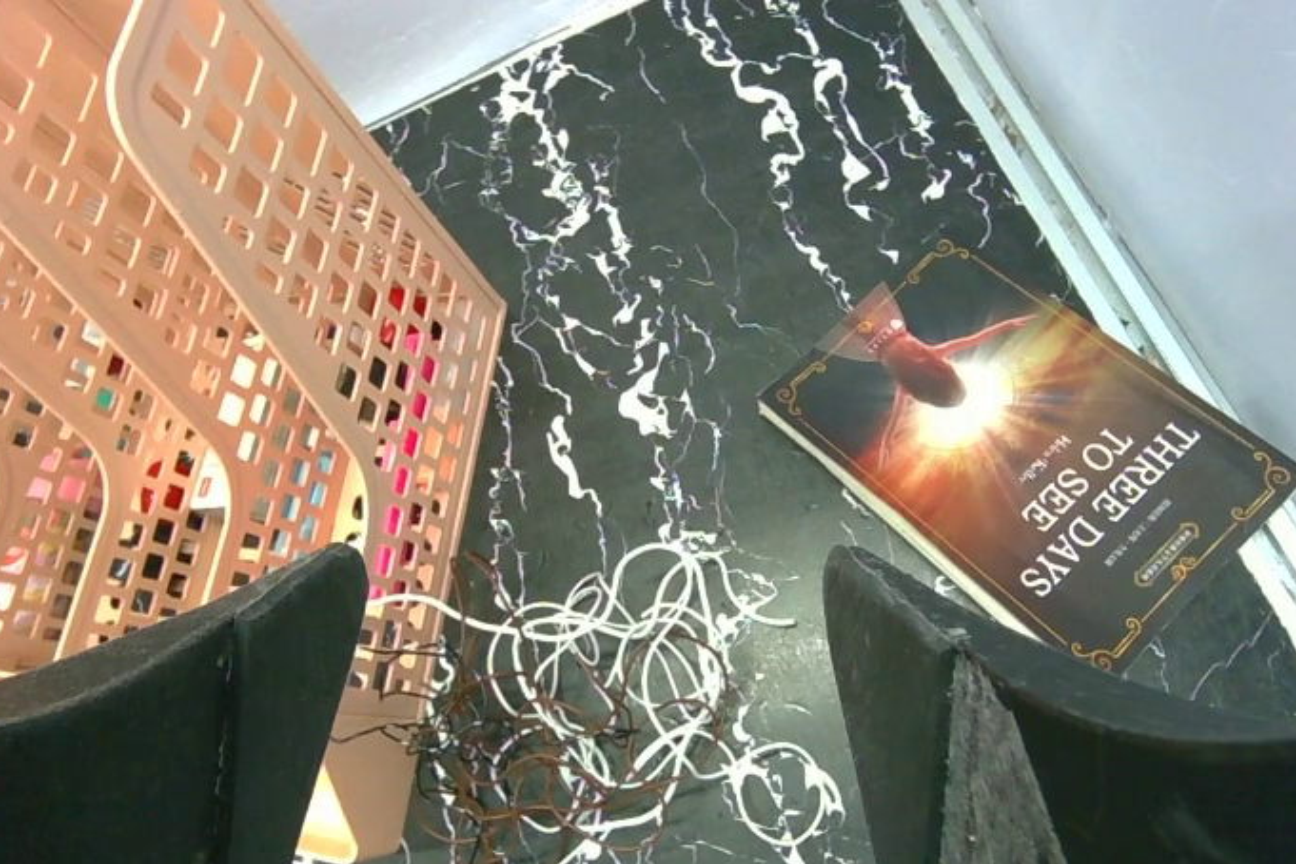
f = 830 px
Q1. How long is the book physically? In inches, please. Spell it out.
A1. eight inches

